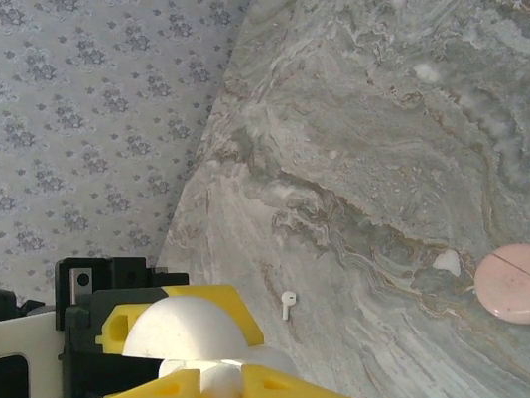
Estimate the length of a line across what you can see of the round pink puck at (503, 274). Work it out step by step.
True size ~ 4.6 cm
Endpoints: (503, 246), (503, 320)
Size in pixels = 320 - 246 = 74 px
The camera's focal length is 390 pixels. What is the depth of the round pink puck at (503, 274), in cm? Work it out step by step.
Depth = focal length * true size / size in pixels = 390 * 4.6 / 74 = 24.2 cm
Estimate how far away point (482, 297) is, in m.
0.251
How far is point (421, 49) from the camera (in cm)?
36.2
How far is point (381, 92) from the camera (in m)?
0.389
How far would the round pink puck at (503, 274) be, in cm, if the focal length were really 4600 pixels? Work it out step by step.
Depth = focal length * true size / size in pixels = 4600 * 4.6 / 74 = 285.9 cm
